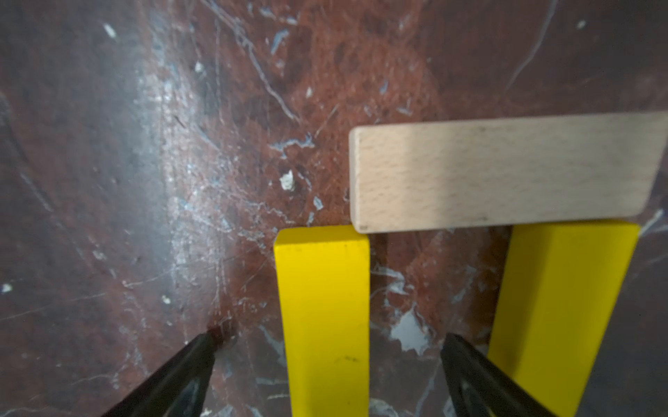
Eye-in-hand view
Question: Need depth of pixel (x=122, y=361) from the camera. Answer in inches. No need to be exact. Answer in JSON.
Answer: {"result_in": 4}

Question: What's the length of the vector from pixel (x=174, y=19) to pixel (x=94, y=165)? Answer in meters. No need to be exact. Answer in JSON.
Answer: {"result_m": 0.05}

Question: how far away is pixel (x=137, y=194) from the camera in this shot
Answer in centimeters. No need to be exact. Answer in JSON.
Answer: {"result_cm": 8}

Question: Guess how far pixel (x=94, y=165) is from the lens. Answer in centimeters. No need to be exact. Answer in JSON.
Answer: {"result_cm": 8}

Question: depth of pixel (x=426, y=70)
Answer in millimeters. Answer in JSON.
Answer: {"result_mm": 73}

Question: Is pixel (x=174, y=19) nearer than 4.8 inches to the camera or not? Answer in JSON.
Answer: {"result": true}

